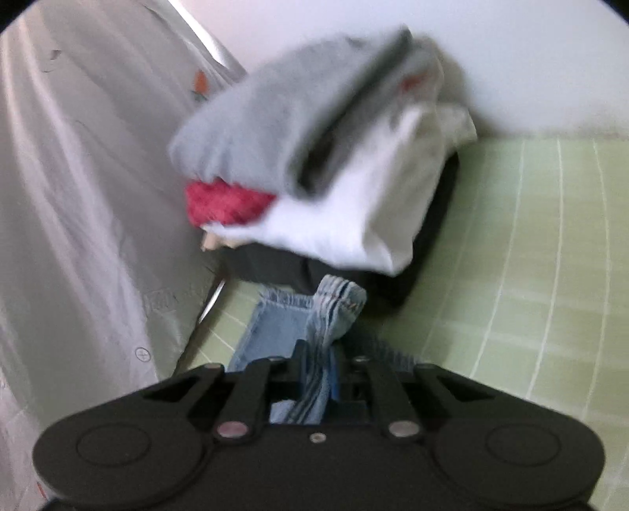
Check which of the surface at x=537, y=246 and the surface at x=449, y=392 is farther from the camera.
The surface at x=537, y=246
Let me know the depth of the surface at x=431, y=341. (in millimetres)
180 mm
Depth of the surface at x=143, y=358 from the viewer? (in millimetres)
380 mm
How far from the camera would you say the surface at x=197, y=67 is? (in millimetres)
326 mm
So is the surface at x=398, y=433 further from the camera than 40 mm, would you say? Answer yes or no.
Yes
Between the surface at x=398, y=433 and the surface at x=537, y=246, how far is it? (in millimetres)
183 mm
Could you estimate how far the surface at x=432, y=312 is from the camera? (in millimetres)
191 mm
